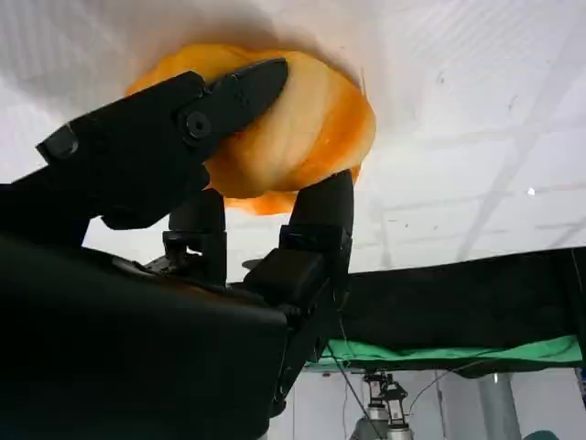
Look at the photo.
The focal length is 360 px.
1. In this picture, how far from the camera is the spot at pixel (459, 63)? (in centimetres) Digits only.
15
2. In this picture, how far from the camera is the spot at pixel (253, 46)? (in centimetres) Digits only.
14
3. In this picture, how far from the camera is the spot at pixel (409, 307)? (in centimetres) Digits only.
73
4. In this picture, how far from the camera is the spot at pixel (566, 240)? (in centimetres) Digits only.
38
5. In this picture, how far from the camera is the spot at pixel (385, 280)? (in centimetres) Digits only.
75
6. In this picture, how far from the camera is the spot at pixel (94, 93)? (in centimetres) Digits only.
16
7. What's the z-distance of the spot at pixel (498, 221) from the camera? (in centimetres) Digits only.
32
